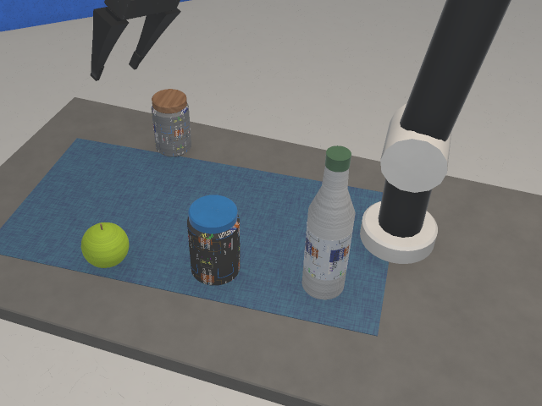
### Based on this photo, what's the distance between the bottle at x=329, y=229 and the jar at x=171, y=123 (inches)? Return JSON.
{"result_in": 15.7}

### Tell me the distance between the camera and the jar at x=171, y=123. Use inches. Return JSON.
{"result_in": 41.5}

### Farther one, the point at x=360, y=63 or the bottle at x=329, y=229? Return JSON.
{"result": "point at x=360, y=63"}

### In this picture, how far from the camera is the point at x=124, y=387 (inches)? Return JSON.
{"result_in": 58.9}

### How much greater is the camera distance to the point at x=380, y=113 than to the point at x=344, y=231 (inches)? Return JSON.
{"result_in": 64.4}

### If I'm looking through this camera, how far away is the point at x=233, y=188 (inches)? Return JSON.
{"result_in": 41.2}

